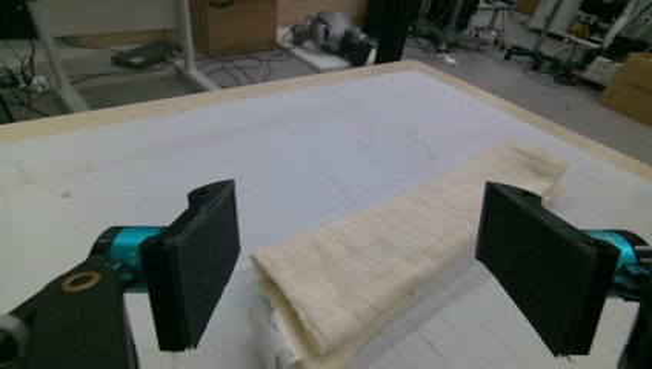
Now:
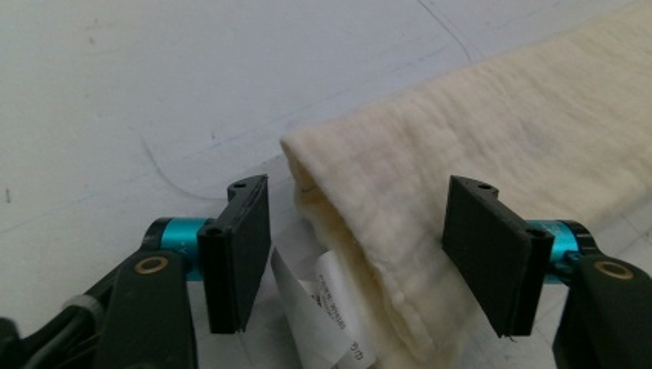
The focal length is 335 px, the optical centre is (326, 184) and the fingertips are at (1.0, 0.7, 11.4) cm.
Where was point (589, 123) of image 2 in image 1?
[410, 236]
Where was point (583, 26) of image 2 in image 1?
[413, 189]
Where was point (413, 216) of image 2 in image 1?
[318, 286]
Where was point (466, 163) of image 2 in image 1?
[348, 259]
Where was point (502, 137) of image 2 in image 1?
[367, 245]
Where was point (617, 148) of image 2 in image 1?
[422, 246]
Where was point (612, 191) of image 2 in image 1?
[420, 267]
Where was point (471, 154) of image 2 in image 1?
[351, 254]
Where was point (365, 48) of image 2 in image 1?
[297, 206]
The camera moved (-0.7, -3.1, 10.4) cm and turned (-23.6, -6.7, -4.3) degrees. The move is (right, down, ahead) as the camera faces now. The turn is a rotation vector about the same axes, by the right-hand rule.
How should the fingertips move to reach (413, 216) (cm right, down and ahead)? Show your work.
In image 1: (318, 286)
Lens distortion: small
Without the rotation = (318, 286) rotated by (23.6, 6.7, 4.3) degrees = (355, 146)
Parallax in y = 146 - 216 = -70 px
Pixels from centre = 146 - 184 = -38 px
Depth = (focal length * move down - pixels from centre * move ahead) / parallax = (335 * (-3.1) - (-38) * 10.4) / (-70) = (-1038.5 - (-395.2)) / (-70) = -643.3 / (-70) = 9.2 cm
Right of the camera = (x - centre x) * depth / focal length = (413 - 326) * 9.2 / 335 = 2.4 cm
Down from the camera = (y - centre y) * depth / focal length = (216 - 184) * 9.2 / 335 = 0.9 cm
From the fingertips = (right, down, depth) - fingertips = (2.4, 0.9, 9.2) - (1.0, 0.7, 11.4) = (1.4, 0.2, -2.2) cm
Between the fingers? yes
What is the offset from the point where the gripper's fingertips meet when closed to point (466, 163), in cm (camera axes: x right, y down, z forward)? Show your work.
In image 1: (348, 259)
Lens distortion: small
Without the rotation = (348, 259) rotated by (23.6, 6.7, 4.3) degrees = (388, 122)
Parallax in x = 388 - 466 = -78 px
Pixels from centre = 388 - 326 = 62 px
Depth = (focal length * move right - pixels from centre * move ahead) / parallax = (335 * (-0.7) - 62 * 10.4) / (-78) = (-234.5 - 644.8) / (-78) = -879.3 / (-78) = 11.3 cm
Right of the camera = (x - centre x) * depth / focal length = (466 - 326) * 11.3 / 335 = 4.7 cm
Down from the camera = (y - centre y) * depth / focal length = (163 - 184) * 11.3 / 335 = -0.7 cm
From the fingertips = (right, down, depth) - fingertips = (4.7, -0.7, 11.3) - (1.0, 0.7, 11.4) = (3.7, -1.4, -0.1) cm
Between the fingers? maybe
